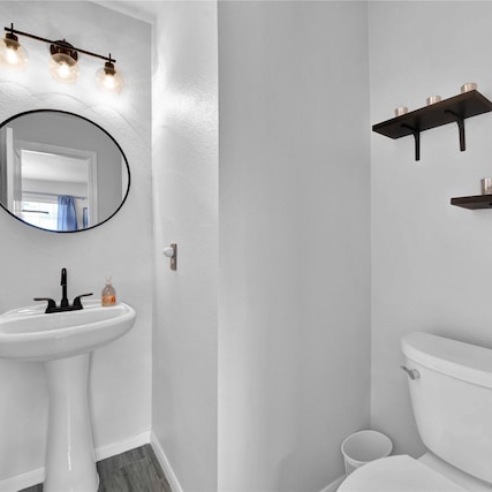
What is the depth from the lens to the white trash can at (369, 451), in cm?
142.5
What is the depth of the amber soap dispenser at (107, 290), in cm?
153.1
